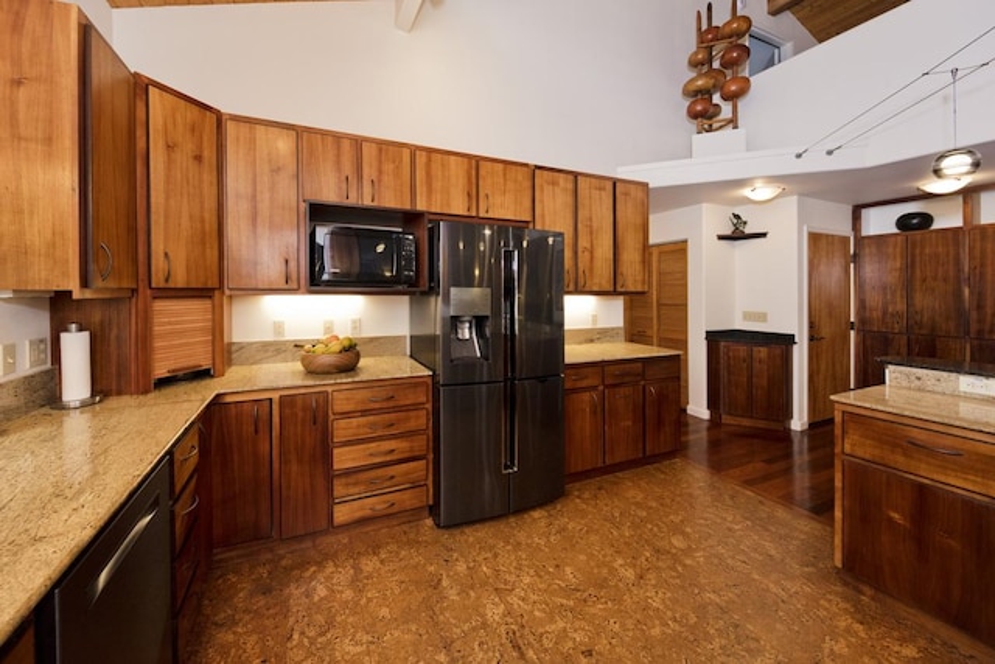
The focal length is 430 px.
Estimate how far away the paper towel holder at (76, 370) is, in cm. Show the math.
Endpoints: (76, 322), (74, 408)
Real span ≈ 37.0 cm
Apparent span = √((76 − 74)² + (408 − 322)²) = 86 px
Depth = focal length × real span / apparent span = 430 × 37.0 / 86 = 185.0 cm
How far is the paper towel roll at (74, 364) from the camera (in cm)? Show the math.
Endpoints: (74, 322), (76, 403)
Real span ≈ 34.4 cm
Apparent span = √((76 − 74)² + (403 − 322)²) = 81 px
Depth = focal length × real span / apparent span = 430 × 34.4 / 81 = 182.6 cm
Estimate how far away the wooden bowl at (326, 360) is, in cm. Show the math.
Endpoints: (301, 364), (360, 360)
Real span ≈ 34.6 cm
Apparent span = √((360 − 301)² + (364 − 360)²) = 59 px
Depth = focal length × real span / apparent span = 430 × 34.6 / 59 = 252.2 cm
